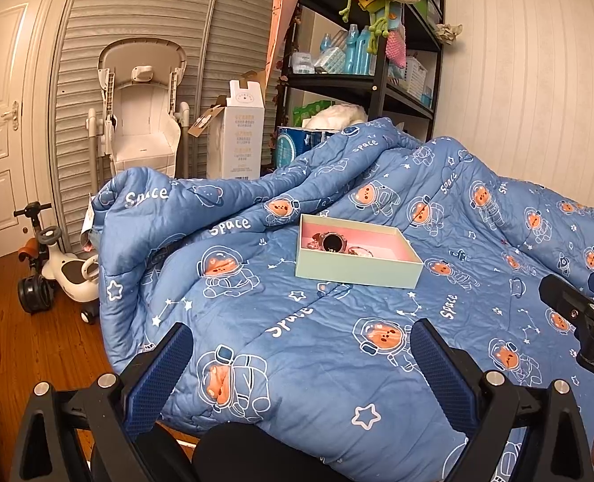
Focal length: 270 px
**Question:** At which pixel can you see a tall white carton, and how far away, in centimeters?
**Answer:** [238, 132], 70.2cm

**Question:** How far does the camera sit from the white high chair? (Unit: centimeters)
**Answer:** 113.2

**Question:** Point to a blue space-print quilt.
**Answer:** [303, 368]

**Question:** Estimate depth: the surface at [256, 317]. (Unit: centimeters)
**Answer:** 30.6

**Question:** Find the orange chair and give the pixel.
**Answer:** not in this picture

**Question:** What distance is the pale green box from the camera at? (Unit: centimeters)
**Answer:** 40.4

